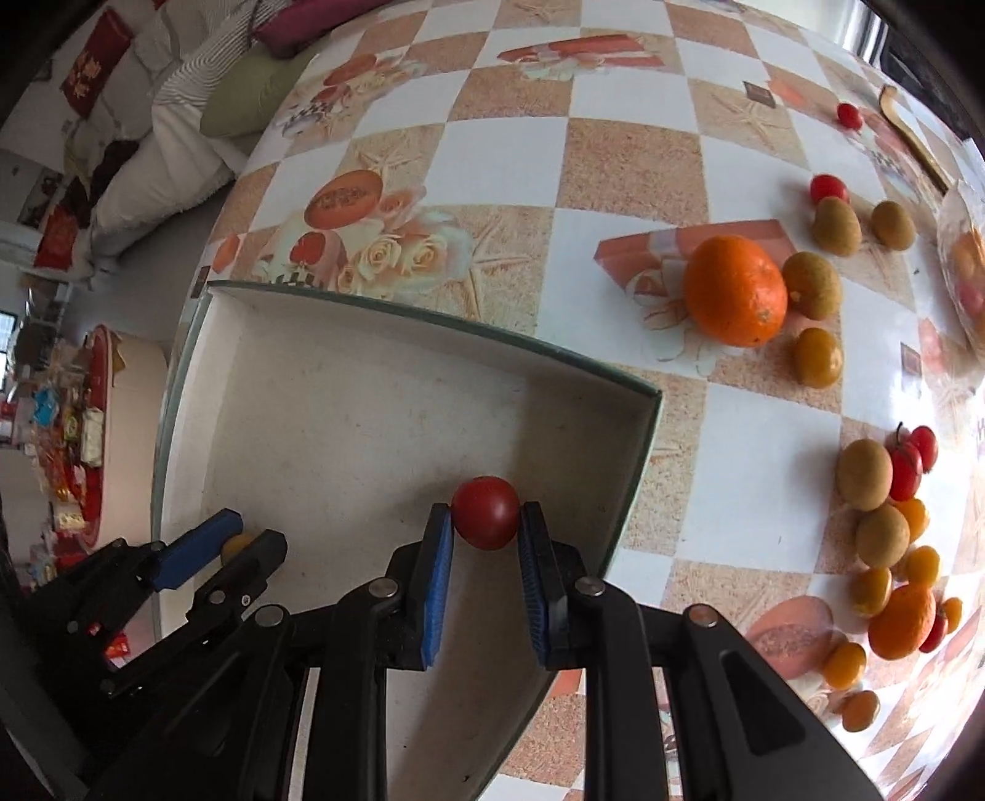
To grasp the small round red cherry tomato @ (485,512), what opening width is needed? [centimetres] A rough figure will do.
Something like 2 centimetres.
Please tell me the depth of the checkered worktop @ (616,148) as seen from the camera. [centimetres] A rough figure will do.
Approximately 13 centimetres.
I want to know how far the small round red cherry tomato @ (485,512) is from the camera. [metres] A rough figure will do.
0.11 metres from the camera.
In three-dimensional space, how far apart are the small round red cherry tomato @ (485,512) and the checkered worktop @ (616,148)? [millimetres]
My estimate is 164 millimetres.
